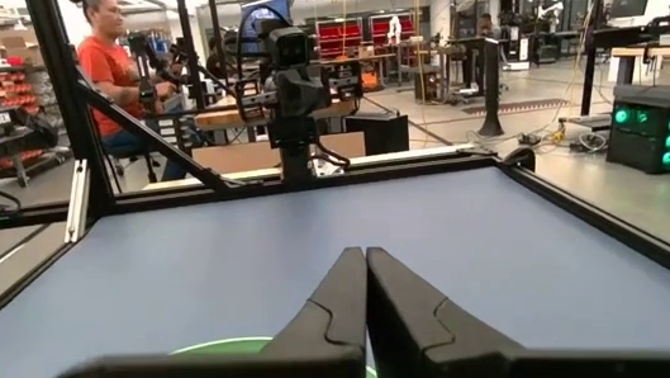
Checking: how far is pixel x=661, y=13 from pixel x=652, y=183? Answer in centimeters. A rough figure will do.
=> About 181 centimeters.
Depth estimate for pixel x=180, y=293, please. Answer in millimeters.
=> Roughly 476 millimeters.
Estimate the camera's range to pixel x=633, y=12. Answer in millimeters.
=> Around 4137 millimeters.
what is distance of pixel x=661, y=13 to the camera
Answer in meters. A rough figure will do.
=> Its depth is about 3.89 meters.
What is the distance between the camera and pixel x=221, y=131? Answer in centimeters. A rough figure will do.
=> The camera is 229 centimeters from pixel x=221, y=131.
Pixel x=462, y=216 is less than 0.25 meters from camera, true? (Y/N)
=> N
